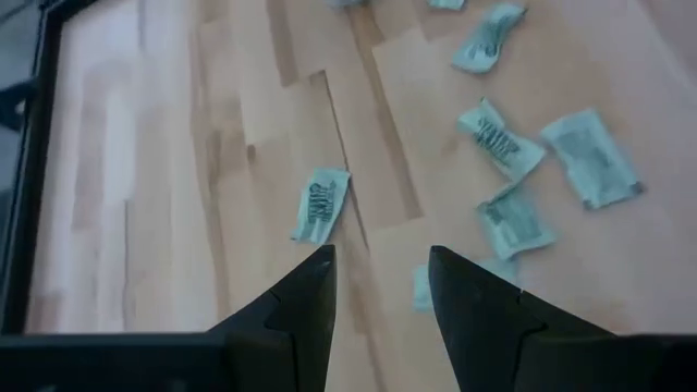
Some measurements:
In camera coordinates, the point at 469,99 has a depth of 25.3 centimeters.
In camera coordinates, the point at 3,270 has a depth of 35.8 centimeters.
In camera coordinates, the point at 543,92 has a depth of 23.6 centimeters.
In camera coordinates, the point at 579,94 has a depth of 22.8 centimeters.
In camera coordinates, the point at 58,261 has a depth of 35.7 centimeters.
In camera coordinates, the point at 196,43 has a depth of 38.0 centimeters.
